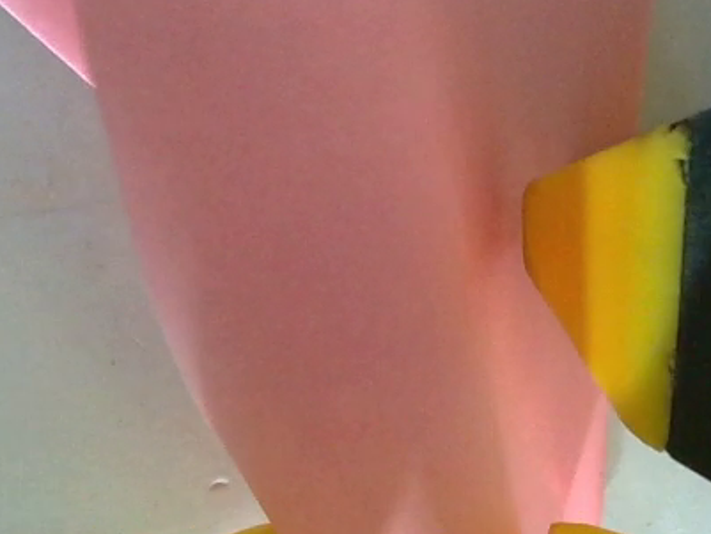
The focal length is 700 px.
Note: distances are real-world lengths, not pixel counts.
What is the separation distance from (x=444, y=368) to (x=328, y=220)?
3.0cm

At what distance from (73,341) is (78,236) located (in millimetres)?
13

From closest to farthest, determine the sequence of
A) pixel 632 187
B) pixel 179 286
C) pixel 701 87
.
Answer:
pixel 632 187, pixel 179 286, pixel 701 87

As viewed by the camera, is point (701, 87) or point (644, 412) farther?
point (701, 87)

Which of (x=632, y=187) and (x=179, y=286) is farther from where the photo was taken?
(x=179, y=286)

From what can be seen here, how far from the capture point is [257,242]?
0.093 m

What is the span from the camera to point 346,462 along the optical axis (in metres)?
0.104

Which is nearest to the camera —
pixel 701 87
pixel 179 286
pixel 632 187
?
pixel 632 187

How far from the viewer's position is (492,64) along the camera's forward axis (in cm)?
10.0

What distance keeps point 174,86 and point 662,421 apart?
6.7 cm

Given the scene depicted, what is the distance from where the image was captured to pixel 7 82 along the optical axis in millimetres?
78

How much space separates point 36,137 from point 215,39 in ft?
0.076

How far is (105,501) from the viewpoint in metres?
0.094

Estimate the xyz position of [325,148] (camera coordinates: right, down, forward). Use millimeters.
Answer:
(-4, -16, 93)

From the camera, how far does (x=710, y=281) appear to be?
0.206ft

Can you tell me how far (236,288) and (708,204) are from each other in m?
0.058

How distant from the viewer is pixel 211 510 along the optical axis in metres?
0.100

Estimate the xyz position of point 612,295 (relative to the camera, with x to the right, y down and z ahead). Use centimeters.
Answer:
(2.8, 0.3, 7.5)

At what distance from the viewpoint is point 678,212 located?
0.065 metres

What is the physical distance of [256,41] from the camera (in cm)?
8.7

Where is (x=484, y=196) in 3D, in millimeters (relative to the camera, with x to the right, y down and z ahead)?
(19, -11, 104)
